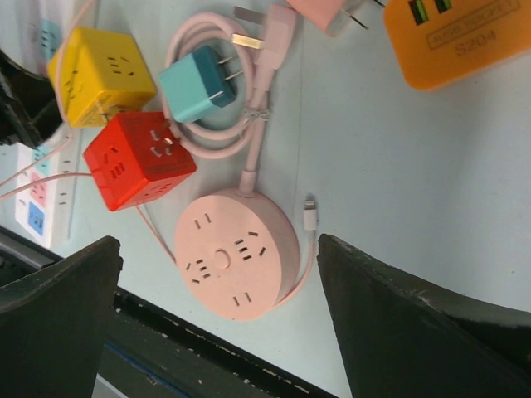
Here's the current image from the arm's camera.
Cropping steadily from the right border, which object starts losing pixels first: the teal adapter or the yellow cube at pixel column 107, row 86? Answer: the teal adapter
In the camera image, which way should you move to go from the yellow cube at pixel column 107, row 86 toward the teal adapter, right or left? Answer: right
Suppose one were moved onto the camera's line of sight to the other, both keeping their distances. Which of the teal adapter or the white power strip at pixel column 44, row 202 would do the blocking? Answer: the teal adapter
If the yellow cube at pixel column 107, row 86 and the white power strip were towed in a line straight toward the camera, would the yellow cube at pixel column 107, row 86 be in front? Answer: yes
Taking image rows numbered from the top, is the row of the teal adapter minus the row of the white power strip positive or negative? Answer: negative
